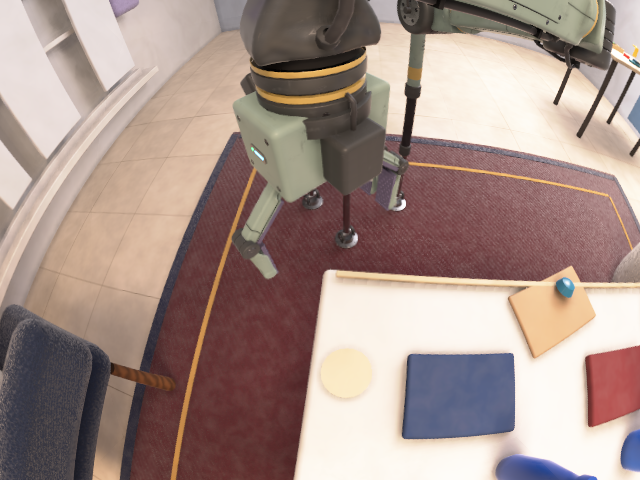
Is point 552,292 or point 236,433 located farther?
point 236,433

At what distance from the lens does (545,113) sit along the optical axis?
1730 mm

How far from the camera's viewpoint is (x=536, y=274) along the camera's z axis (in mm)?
1032

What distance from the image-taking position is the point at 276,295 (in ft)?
3.574

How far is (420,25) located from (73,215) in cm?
215.2

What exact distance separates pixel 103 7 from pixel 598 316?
296.5cm

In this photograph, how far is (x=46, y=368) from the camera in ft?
1.095

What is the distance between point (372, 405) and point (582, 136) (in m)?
2.589

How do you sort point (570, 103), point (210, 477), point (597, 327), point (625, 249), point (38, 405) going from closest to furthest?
point (38, 405), point (597, 327), point (210, 477), point (625, 249), point (570, 103)

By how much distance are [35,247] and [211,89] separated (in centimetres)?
182.6

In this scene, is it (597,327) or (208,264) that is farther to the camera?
(208,264)

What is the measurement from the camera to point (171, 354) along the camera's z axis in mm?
975

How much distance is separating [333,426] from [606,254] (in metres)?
1.644

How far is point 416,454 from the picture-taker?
422 millimetres

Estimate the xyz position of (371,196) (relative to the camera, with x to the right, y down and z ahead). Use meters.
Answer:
(0.237, -0.200, 1.317)

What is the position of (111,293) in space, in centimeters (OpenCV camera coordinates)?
(-101.4, 26.0, 114.9)

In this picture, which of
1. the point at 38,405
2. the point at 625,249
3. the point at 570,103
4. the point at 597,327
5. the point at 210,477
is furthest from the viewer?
the point at 570,103

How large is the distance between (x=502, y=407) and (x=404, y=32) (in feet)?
11.696

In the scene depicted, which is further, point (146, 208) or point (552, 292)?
point (146, 208)

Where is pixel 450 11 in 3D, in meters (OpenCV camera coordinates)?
(0.228, -0.400, 0.363)

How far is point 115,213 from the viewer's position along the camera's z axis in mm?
1431

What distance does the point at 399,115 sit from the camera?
1.686 m

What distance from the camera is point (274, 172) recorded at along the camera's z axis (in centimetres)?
16.0
